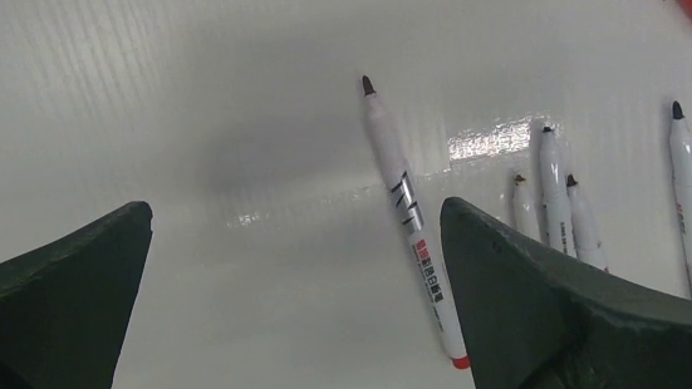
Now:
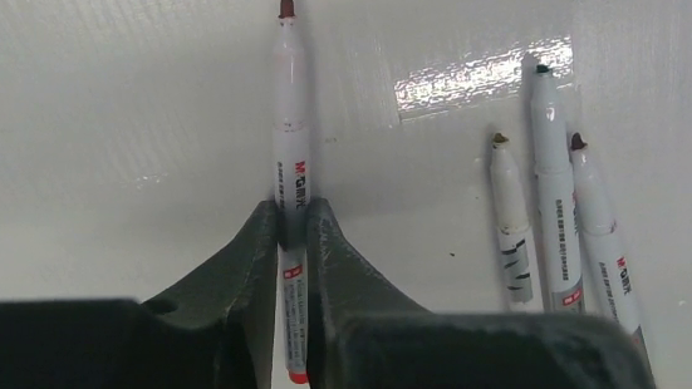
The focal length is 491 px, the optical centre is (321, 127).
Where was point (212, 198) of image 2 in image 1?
[311, 227]
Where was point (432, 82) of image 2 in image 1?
[473, 138]
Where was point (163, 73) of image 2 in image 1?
[288, 131]
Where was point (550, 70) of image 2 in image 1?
[552, 130]
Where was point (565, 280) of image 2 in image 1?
hidden
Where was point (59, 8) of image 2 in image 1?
[222, 83]
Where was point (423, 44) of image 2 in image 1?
[468, 112]
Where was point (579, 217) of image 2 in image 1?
[575, 237]
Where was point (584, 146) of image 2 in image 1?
[576, 183]
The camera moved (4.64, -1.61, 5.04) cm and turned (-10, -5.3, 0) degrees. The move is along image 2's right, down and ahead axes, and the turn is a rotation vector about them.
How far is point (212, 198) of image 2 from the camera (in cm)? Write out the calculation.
In image 1: (311, 227)
Lens distortion: small
With the camera's turn undone = (311, 227) rotated by (10, 5.3, 0) degrees = (356, 140)
Shift in x = 356 − 212 = 144 px
Pixels from centre = 356 − 321 = 35 px
Depth = (focal length × move right − pixels from centre × move ahead) ÷ shift = (491 × 4.64 − 35 × 5.04) ÷ 144 = (2278.24 − 176.4) ÷ 144 = 2101.84 ÷ 144 = 14.6 cm
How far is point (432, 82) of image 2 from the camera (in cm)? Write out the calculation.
In image 1: (473, 138)
Lens distortion: small
With the camera's turn undone = (473, 138) rotated by (10, 5.3, 0) degrees = (527, 51)
Shift in x = 527 − 432 = 95 px
Pixels from centre = 527 − 321 = 206 px
Depth = (focal length × move right − pixels from centre × move ahead) ÷ shift = (491 × 4.64 − 206 × 5.04) ÷ 95 = (2278.24 − 1038.24) ÷ 95 = 1240 ÷ 95 = 13.1 cm
